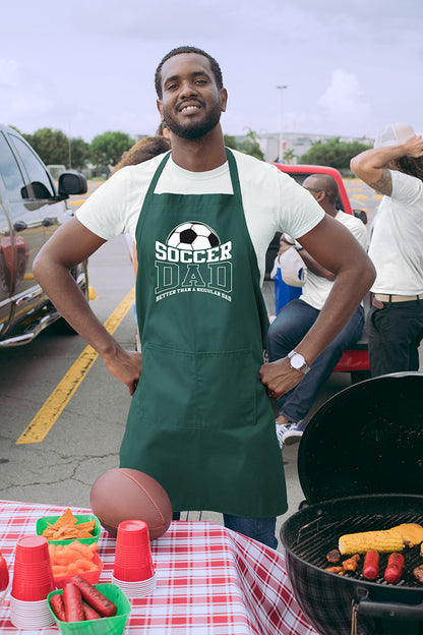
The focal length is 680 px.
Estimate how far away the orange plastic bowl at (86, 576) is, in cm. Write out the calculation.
Edges: (55, 588), (102, 562)
Physical size ~ 13.2 cm
Apparent size = sqrt((102 - 55)**2 + (588 - 562)**2) = 54 px
Depth = focal length * physical size / apparent size = 680 * 13.2 / 54 = 166.2 cm
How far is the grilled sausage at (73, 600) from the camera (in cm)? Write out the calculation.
Edges: (70, 582), (75, 622)
Physical size ~ 8.9 cm
Apparent size = sqrt((75 - 70)**2 + (622 - 582)**2) = 40 px
Depth = focal length * physical size / apparent size = 680 * 8.9 / 40 = 151.3 cm
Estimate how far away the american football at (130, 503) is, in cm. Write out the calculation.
Edges: (90, 503), (171, 504)
Physical size ~ 22.8 cm
Apparent size = sqrt((171 - 90)**2 + (504 - 503)**2) = 81 px
Depth = focal length * physical size / apparent size = 680 * 22.8 / 81 = 191.4 cm
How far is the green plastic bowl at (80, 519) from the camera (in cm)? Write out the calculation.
Edges: (36, 529), (101, 529)
Physical size ~ 18.6 cm
Apparent size = 101 - 36 = 65 px
Depth = focal length * physical size / apparent size = 680 * 18.6 / 65 = 194.6 cm
